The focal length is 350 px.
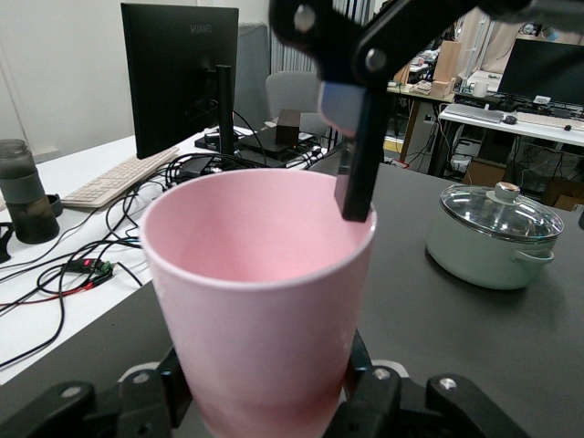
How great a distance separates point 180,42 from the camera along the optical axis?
831 millimetres

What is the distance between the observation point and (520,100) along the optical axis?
2164 mm

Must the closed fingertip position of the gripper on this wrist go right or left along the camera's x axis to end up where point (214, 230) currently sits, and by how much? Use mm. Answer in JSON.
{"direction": "left", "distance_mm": 20}

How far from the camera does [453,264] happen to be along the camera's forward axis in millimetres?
735

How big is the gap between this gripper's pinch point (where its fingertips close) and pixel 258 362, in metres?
0.079

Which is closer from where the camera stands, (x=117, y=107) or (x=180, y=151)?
(x=180, y=151)

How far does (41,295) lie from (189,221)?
26.77 inches

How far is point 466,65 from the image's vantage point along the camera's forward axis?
2433mm

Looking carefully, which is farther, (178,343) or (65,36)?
(65,36)

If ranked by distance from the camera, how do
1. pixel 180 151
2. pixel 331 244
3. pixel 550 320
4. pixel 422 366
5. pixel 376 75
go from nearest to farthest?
pixel 376 75 → pixel 331 244 → pixel 422 366 → pixel 550 320 → pixel 180 151

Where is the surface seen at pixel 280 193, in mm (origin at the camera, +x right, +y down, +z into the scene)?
(-6, -11, 138)

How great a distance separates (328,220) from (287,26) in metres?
0.067

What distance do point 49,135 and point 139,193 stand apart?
154.0 centimetres

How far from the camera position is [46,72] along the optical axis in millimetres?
1948

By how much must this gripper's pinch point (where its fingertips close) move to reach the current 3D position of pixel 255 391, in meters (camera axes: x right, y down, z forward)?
(0.000, -0.016, -0.067)

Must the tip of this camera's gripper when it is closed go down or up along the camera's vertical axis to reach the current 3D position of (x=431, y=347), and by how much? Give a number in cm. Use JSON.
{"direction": "down", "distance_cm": 14.8}

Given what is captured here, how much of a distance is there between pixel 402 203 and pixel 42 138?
2.077 m

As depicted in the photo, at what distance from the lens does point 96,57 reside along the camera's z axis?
2.164 metres

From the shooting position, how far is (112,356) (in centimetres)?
53.6

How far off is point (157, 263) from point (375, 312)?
618 mm

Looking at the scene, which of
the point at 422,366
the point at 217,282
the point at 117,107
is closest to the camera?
the point at 217,282

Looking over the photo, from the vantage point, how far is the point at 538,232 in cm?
66.5

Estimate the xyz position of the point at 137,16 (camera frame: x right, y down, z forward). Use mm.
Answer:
(-311, -406, 691)

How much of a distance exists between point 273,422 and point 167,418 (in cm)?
3.4

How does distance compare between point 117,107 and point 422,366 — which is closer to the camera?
point 422,366

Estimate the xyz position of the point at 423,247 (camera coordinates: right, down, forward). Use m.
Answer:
(0.308, 0.060, 0.844)

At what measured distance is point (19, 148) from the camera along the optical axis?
27.10 inches
